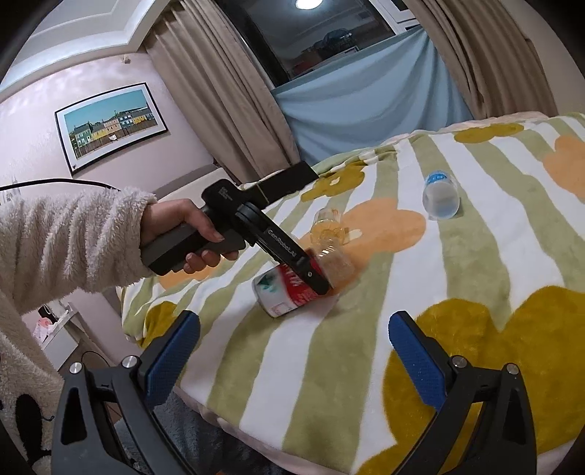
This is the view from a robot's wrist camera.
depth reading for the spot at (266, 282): 258 millimeters
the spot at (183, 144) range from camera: 1226 millimeters
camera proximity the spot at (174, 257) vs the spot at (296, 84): The spot at (174, 257)
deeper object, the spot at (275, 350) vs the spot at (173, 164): The spot at (173, 164)
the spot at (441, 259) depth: 199 millimeters
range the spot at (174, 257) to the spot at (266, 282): 107 millimeters
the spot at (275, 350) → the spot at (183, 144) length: 1451 millimeters
